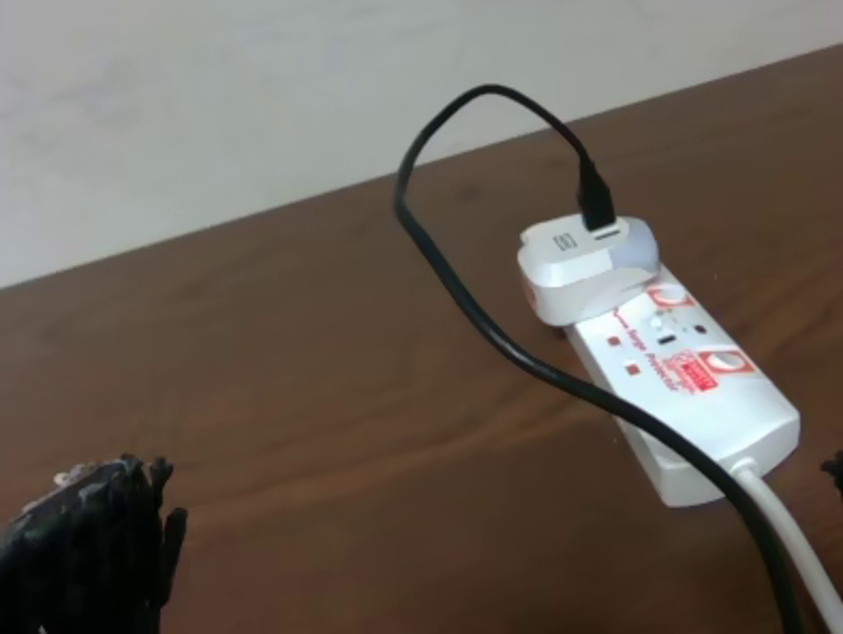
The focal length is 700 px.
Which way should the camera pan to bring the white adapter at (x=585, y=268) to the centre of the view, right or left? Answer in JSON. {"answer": "right"}
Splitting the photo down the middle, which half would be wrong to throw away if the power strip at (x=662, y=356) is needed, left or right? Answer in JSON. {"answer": "right"}
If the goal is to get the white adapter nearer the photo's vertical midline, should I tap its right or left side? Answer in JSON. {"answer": "right"}
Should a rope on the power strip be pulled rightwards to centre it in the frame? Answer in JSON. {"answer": "no"}
